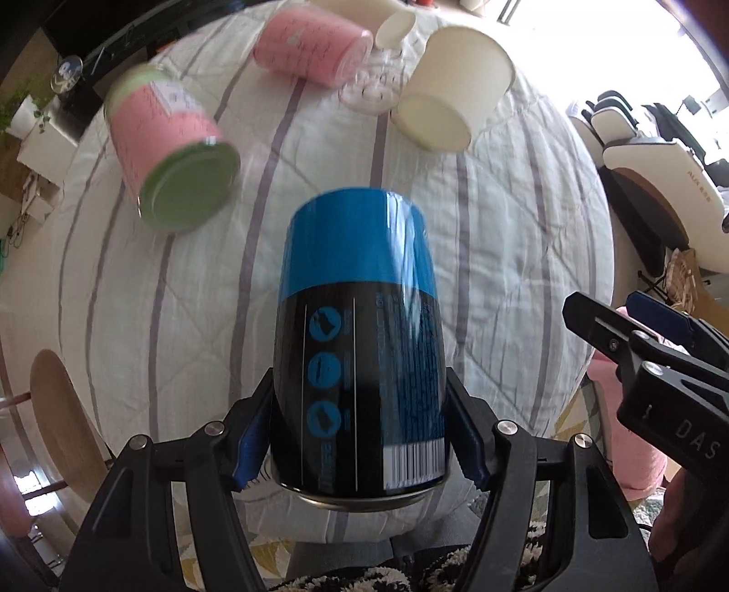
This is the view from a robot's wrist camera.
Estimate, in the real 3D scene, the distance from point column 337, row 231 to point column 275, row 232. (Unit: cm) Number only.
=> 7.7
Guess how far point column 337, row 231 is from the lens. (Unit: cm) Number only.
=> 9.4
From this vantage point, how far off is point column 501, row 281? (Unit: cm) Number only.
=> 16.6
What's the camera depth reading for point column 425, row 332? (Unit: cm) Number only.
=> 8.9
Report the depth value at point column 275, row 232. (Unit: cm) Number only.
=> 15.7
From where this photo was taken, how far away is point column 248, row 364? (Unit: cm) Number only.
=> 14.7
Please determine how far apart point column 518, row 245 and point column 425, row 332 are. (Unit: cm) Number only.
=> 13.1
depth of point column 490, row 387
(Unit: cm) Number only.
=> 15.8
